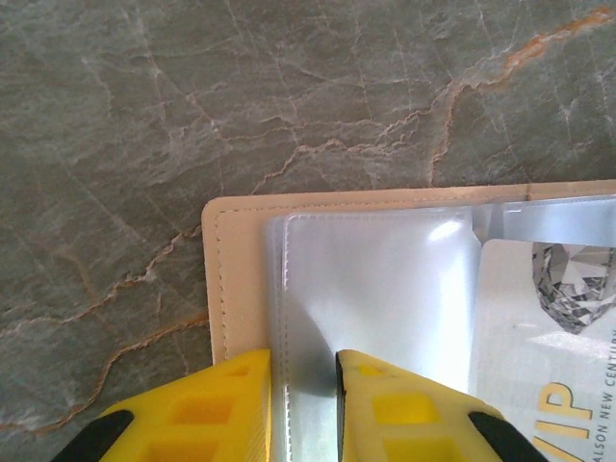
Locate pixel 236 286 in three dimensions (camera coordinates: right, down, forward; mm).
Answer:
(-17, 13, 94)

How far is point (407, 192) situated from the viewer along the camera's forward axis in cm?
11.0

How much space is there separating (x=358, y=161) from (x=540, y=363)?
7.3cm

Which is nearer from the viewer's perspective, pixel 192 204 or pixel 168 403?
pixel 168 403

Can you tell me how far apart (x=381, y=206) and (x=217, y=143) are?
0.156 feet

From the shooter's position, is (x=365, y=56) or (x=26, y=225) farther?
(x=365, y=56)

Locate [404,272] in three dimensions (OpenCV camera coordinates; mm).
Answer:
(28, 11, 104)

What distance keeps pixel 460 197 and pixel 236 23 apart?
0.079 meters

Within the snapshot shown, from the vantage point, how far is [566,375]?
0.314 feet

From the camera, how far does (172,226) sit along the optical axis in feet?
0.296

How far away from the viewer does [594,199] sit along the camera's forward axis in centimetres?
12.7

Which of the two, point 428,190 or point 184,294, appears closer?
point 184,294

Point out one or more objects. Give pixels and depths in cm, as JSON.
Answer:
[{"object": "beige wallet", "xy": [236, 279], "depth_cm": 9.4}]

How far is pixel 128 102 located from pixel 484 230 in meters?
0.101

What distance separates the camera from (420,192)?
11.1cm

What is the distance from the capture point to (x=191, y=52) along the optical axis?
0.090 meters

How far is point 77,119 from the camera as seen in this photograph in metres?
0.083

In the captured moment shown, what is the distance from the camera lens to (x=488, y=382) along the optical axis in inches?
4.28
